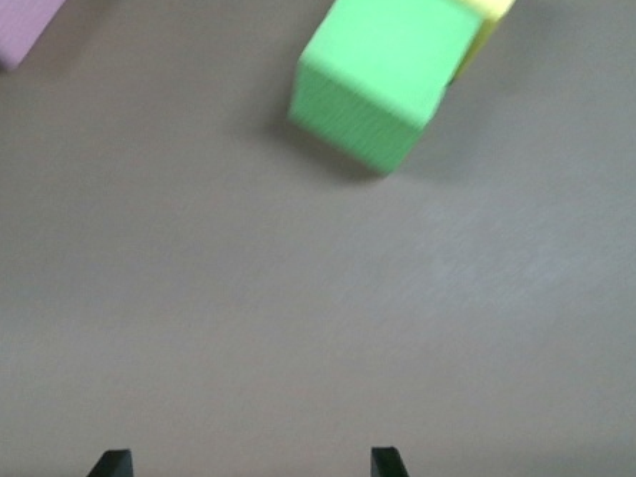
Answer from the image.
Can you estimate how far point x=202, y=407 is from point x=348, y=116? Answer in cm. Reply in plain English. 15.2cm
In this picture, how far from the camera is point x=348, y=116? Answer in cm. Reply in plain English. Depth: 25.6cm.
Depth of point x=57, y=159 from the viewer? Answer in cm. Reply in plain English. Maybe 27.5cm.
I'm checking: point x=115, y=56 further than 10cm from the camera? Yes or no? yes
